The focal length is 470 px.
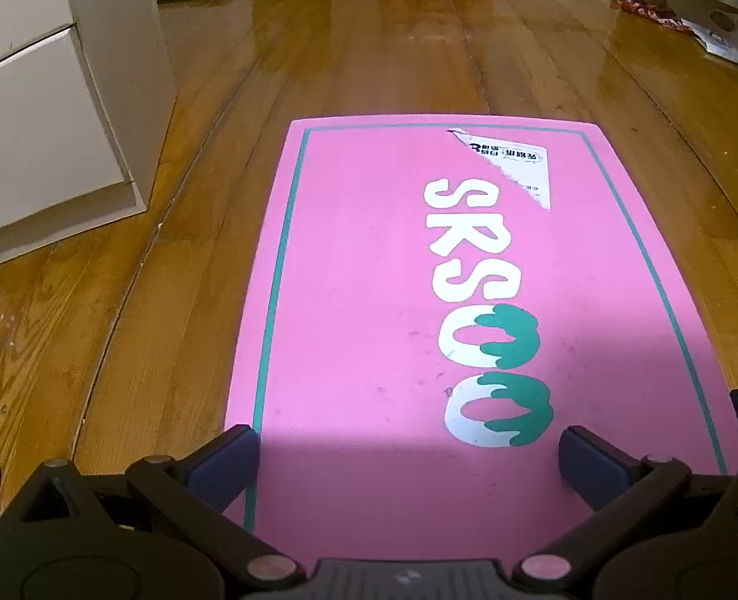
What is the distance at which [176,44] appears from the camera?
77.9 centimetres

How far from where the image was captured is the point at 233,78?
2.058ft

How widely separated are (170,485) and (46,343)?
14.01 inches

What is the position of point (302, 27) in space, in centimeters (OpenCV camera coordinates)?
(-13.2, -50.6, 75.9)

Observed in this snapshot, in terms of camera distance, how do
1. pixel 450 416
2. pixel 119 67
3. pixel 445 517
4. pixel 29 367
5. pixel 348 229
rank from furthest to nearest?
1. pixel 119 67
2. pixel 29 367
3. pixel 348 229
4. pixel 450 416
5. pixel 445 517

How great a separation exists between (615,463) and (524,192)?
0.156 metres

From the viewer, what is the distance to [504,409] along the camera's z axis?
0.503 feet

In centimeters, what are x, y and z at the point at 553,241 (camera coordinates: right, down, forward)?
(8.3, -2.7, 20.0)

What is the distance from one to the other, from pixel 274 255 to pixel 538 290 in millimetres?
114

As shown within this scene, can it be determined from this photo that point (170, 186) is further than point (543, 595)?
Yes

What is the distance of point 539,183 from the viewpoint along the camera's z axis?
22.5 cm

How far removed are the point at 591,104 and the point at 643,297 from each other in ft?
1.576

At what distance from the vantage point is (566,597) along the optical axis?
4.9 cm

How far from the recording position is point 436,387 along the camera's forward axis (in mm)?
160

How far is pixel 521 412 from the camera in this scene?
0.499 ft

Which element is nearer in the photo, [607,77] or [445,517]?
[445,517]

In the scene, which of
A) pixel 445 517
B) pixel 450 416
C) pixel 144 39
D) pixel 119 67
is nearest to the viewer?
pixel 445 517

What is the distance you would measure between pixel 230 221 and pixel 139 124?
0.167 meters

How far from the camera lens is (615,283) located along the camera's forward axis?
0.185 m

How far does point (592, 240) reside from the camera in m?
0.200

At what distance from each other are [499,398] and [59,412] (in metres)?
0.324

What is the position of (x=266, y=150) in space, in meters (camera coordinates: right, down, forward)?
(-0.113, -0.164, 0.487)

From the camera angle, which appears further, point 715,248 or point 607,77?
point 607,77
